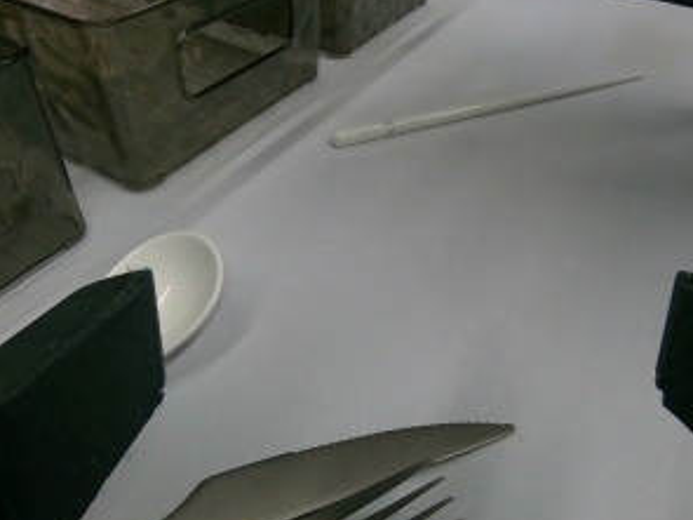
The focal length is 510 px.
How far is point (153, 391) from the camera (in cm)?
8.2
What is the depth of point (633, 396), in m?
0.181
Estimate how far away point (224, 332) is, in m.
0.185
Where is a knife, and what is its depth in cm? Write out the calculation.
Location: (252, 497)
Opposite edges: (316, 447), (332, 501)
Span in the image = sqrt((332 - 316)**2 + (501 - 447)**2) = 56 px
Actual span ~ 1.6 cm
Depth = focal length * actual span / span in the image = 510 * 1.6 / 56 = 14.6 cm
